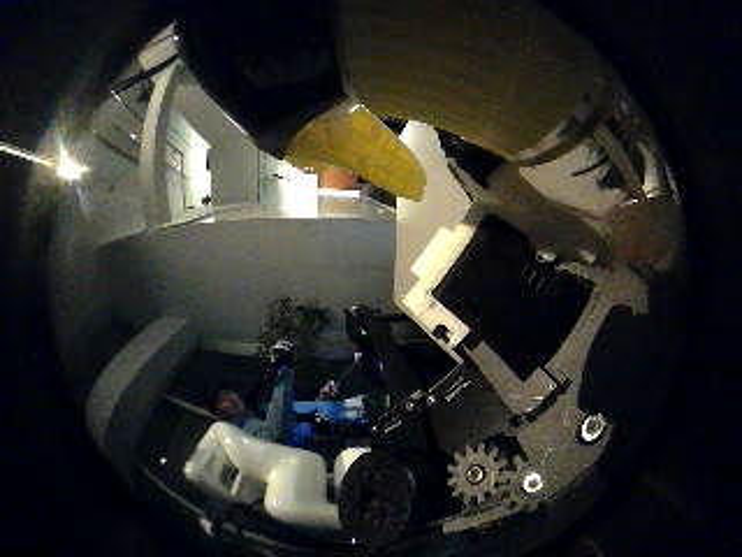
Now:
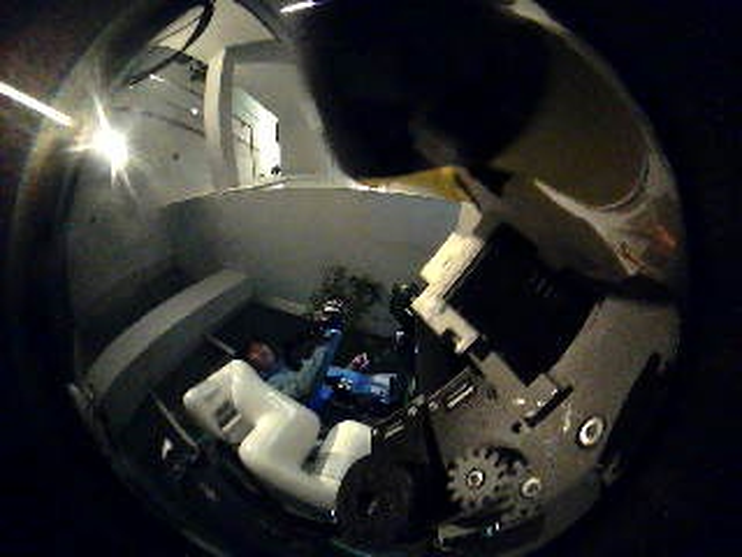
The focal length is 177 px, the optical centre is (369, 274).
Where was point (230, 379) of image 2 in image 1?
[222, 438]
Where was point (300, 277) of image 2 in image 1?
[244, 315]
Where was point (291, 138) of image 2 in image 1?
[219, 164]
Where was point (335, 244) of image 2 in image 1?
[276, 276]
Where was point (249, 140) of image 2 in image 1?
[180, 168]
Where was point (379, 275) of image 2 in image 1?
[325, 300]
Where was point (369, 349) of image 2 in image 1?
[331, 375]
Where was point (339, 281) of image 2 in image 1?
[286, 313]
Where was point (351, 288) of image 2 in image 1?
[299, 318]
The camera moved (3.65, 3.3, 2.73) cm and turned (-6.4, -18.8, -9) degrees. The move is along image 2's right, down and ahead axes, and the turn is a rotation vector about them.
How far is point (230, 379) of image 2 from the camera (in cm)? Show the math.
In image 1: (222, 438)
Lens distortion: too large to triangulate
Depth by eye ≈ 25.9 cm
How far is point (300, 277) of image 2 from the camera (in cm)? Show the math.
In image 1: (244, 315)
Lens distortion: too large to triangulate
Depth by eye ≈ 236.8 cm
